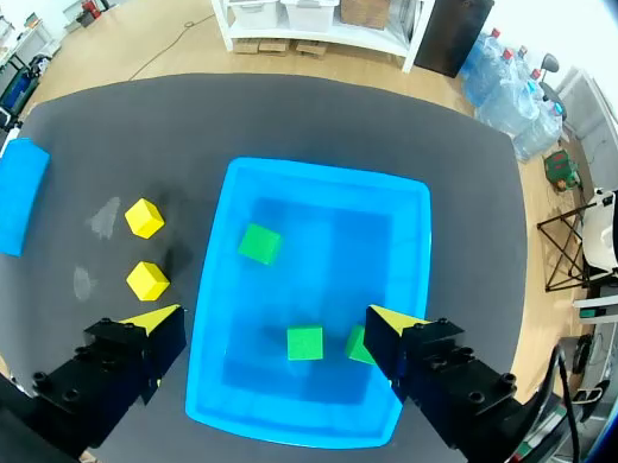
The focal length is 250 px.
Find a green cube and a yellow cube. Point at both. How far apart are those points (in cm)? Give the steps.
Green cube: pixel (260, 242), depth: about 22.1 cm
Yellow cube: pixel (145, 219), depth: about 24.3 cm
Offset in the image plane: about 13.1 cm
Depth offset = 24.3 - 22.1 = 2.2 cm
Total distance = sqrt(offset in the image plane^2 + depth offset^2) = sqrt(13.1^2 + 2.2^2) = 13.3 cm
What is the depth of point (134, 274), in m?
0.227
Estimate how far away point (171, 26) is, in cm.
149.4
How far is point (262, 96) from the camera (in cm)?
30.4
